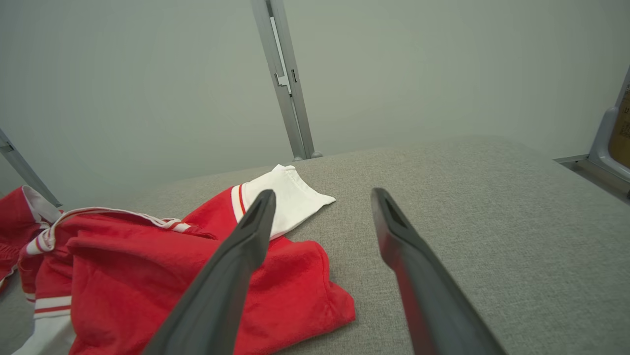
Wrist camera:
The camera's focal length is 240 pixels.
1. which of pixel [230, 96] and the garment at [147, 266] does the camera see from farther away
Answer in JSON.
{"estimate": "pixel [230, 96]"}
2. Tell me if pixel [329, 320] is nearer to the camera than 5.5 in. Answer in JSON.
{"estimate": false}
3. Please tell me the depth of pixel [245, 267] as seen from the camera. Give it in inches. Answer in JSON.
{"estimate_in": 3.1}
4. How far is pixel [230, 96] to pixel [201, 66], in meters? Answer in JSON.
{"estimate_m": 0.097}
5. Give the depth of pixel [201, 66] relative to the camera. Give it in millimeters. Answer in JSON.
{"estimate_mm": 607}
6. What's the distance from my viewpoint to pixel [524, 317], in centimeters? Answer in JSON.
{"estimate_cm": 17.7}
